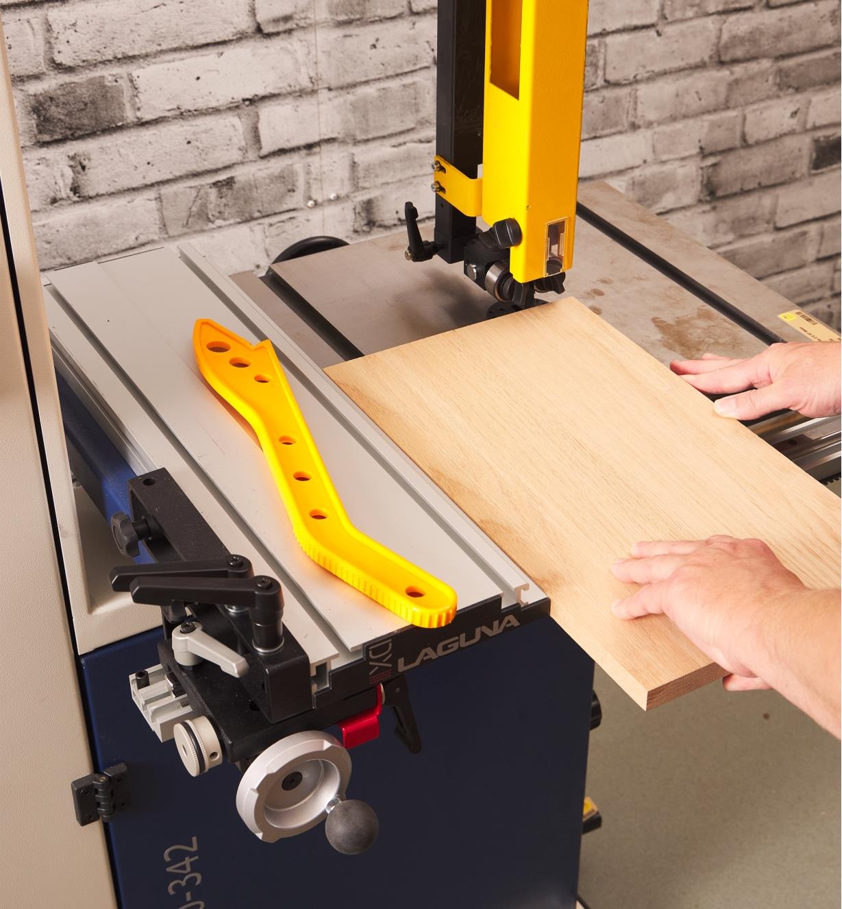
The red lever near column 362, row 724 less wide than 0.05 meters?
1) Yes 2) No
1)
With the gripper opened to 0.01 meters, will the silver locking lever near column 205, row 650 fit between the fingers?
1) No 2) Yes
1)
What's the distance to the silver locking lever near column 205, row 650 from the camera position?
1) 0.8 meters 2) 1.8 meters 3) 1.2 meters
3)
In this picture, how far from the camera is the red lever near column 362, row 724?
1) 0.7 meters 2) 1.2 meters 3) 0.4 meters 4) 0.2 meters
2)
